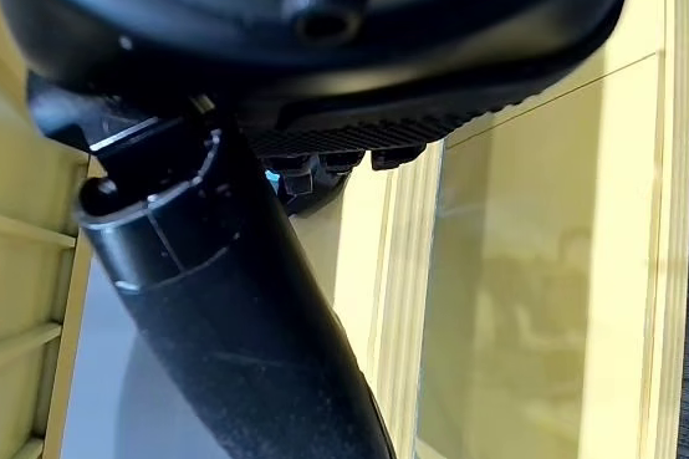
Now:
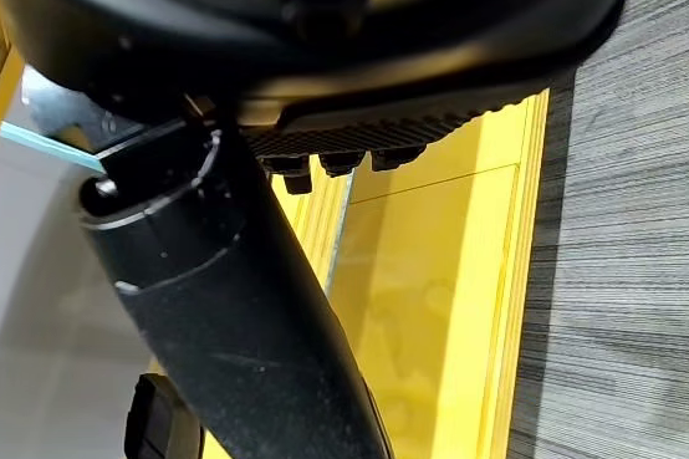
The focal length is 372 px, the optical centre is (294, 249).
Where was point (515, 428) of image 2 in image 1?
[687, 376]
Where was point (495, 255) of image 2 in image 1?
[646, 168]
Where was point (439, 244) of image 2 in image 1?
[567, 170]
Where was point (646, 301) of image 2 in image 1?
out of view
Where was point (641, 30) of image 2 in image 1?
out of view
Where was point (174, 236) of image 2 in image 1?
on the gripper
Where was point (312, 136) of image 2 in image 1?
on the gripper
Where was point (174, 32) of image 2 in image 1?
on the gripper
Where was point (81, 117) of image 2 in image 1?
on the gripper
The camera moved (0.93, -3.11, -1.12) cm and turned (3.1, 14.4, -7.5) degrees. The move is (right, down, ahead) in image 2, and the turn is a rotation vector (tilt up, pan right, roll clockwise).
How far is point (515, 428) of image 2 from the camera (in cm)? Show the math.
Match in image 1: (687, 376)
Lens distortion: too large to triangulate
Estimated depth ≈ 64.1 cm
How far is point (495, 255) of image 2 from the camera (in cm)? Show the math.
Match in image 1: (646, 168)
Lens distortion: small
Corrected for the turn = (646, 168) rotated by (-3.1, -14.4, 7.5) degrees = (504, 234)
Parallax in y = 234 - 255 = -21 px
Pixels from centre = 234 - 249 = -15 px
Depth = (focal length * move down - pixels from centre * move ahead) / parallax = (372 * (-3.11) - (-15) * (-1.12)) / (-21) = (-1156.92 - 16.8) / (-21) = -1173.72 / (-21) = 55.9 cm
